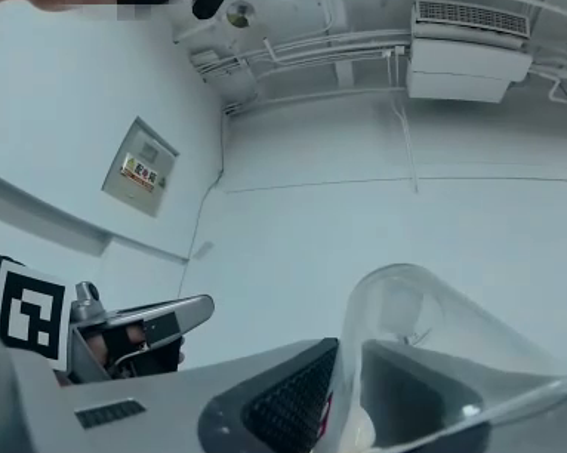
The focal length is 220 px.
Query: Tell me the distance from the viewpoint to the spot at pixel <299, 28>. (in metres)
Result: 1.590 m
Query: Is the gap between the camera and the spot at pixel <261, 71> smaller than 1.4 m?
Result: no
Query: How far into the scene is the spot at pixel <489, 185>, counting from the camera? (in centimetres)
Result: 123.8 cm
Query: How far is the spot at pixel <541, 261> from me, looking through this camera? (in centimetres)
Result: 89.4 cm
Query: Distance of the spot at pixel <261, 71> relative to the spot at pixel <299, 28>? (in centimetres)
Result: 52.6 cm
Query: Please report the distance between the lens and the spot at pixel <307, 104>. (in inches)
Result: 86.1 in
